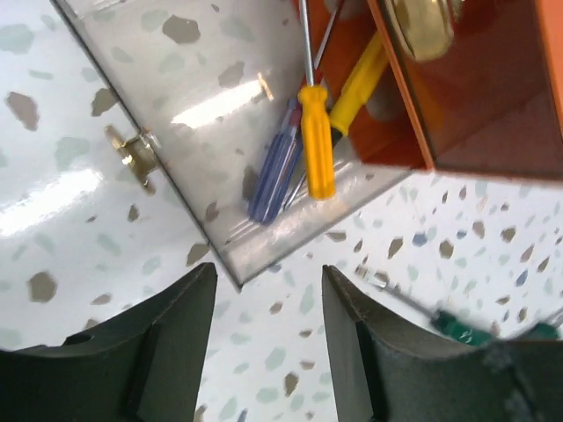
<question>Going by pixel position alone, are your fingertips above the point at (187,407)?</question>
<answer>yes</answer>
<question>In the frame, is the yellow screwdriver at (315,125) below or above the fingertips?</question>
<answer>above</answer>
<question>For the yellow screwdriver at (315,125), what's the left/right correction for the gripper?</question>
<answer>2.6 cm right</answer>
